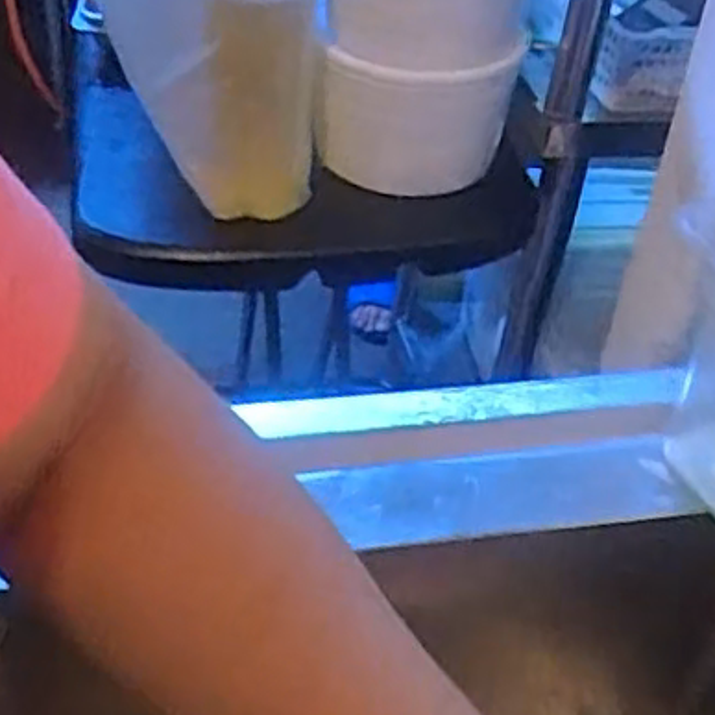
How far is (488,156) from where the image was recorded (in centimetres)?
98.5

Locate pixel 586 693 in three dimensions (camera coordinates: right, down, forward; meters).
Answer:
(0.143, 0.207, 0.665)

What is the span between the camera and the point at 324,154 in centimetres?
98.2

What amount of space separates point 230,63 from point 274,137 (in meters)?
0.072

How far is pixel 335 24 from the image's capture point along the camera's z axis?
36.69 inches

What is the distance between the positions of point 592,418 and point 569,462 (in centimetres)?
3.1

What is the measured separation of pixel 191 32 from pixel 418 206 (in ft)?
0.930

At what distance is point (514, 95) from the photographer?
3.196ft

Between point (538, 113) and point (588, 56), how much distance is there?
0.070 metres

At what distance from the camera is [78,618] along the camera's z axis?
0.318 metres

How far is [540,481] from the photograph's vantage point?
53.4 centimetres

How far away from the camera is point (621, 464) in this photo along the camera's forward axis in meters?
0.543

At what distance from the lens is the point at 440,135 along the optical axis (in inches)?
36.38

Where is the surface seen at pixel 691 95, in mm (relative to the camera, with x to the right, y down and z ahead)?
(281, -221, 871)

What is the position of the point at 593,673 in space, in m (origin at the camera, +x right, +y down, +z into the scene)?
(0.146, 0.192, 0.656)

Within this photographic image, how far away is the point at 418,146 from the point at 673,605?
48.4 centimetres

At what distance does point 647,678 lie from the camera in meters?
0.645
